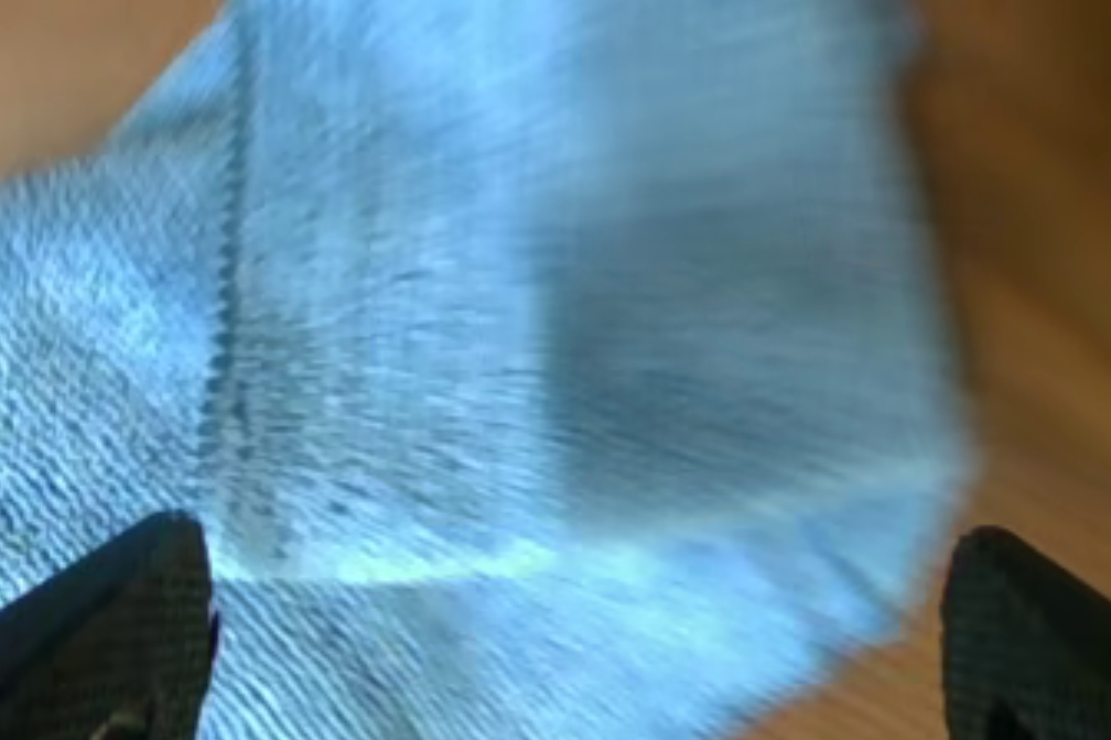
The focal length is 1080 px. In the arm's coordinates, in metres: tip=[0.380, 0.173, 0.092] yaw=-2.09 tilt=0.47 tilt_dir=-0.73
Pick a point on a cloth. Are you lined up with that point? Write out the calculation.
Cloth: pixel (461, 305)
Spot straight below the gripper: (516, 428)
Error right in the picture ≈ -0.010 m
Error up in the picture ≈ 0.022 m
Picture right, in the arm's axes = (cos(yaw), sin(yaw)) = (cos(-2.09), sin(-2.09)) = (-0.496, -0.868)
Picture up, in the arm's axes = (-sin(yaw), cos(yaw)) = (0.868, -0.496)
Move = error right * picture right + error up * picture up = -0.010 * (-0.496, -0.868) + 0.022 * (0.868, -0.496) = (0.024, -0.002) m
New position = tip + move = (0.380, 0.173) + (0.024, -0.002) = (0.404, 0.171) m
Length of the move = sqrt(0.024^2 + (-0.002)^2) = 0.024 m
Lined up (within 0.02 m)? 0.024 >= 0.02, so no
